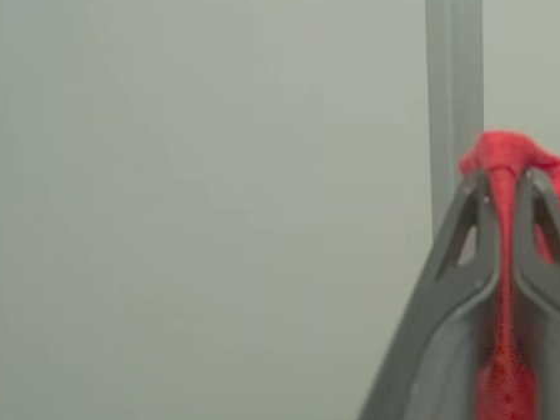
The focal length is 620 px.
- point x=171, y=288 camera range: 25.2 inches
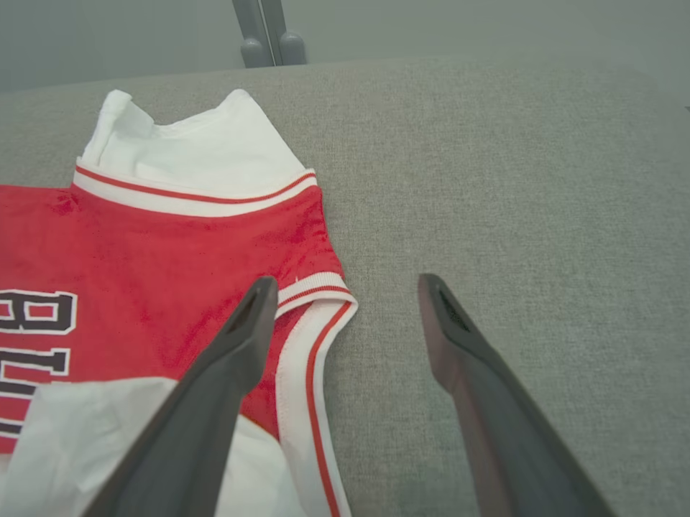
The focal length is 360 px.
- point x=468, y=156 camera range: 9.5 inches
